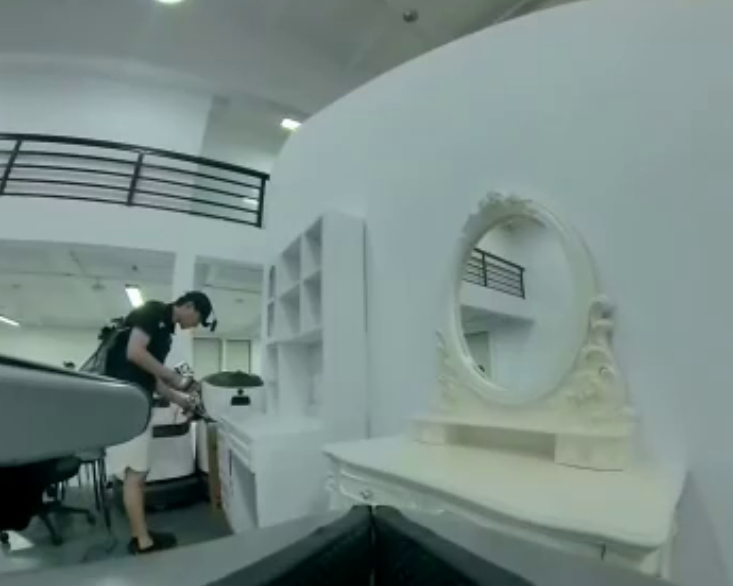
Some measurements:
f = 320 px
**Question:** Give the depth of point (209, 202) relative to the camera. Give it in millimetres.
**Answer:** 3391 millimetres.

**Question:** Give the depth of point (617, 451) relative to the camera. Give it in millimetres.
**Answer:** 521 millimetres.

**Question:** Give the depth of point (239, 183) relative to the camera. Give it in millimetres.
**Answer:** 3695 millimetres.

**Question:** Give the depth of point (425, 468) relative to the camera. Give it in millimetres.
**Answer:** 691 millimetres.

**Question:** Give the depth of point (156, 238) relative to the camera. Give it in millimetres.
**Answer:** 2961 millimetres.

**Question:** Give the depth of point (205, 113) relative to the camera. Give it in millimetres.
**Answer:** 3837 millimetres.

